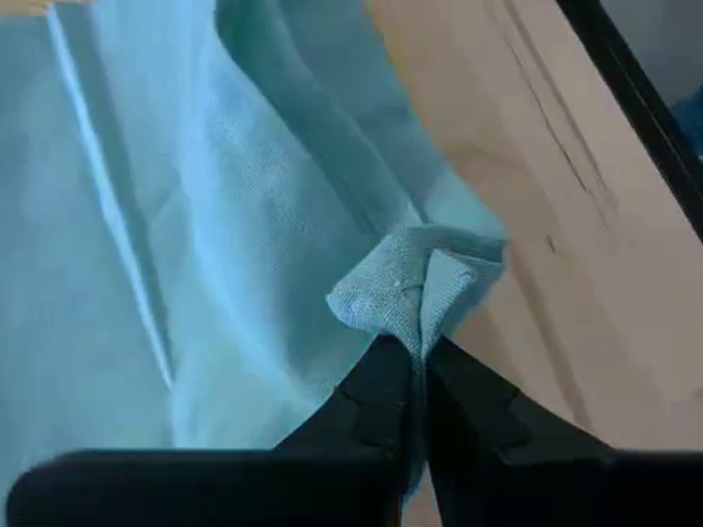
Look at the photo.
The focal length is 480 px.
**Question:** What's the depth of point column 454, row 171 in this frame?
**Answer:** 7.6 inches.

**Question:** Calculate the distance from point column 83, row 200 to point column 173, row 53.
**Answer:** 2.7 inches.

**Question:** Camera distance of point column 582, row 138?
**Answer:** 7.8 inches.

**Question:** In the actual world, point column 427, row 406 is how far from point column 321, row 124?
**Answer:** 4.9 inches.

**Question:** How far away from the viewer does point column 427, row 406 sit?
**Answer:** 3.5 inches.

**Question:** Camera-to-point column 65, row 195 range?
**Answer:** 7.4 inches.

